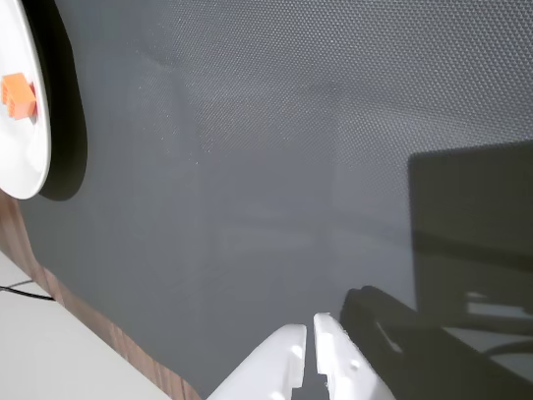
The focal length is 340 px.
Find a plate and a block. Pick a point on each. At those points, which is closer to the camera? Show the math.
Plate: at (14, 145), depth ≈ 26.5 cm
Block: at (18, 95), depth ≈ 21.1 cm
Comparison: 21.1 < 26.5
Closer to the camera: block
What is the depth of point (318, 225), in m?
0.133
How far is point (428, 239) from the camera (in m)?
0.109
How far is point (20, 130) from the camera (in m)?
0.253
